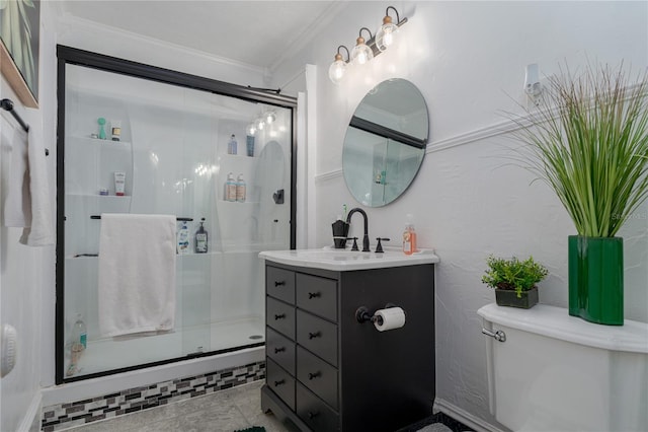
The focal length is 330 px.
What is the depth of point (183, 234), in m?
2.338
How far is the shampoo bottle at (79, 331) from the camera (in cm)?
190.1
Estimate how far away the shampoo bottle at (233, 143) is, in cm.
244.5
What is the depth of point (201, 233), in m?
2.381
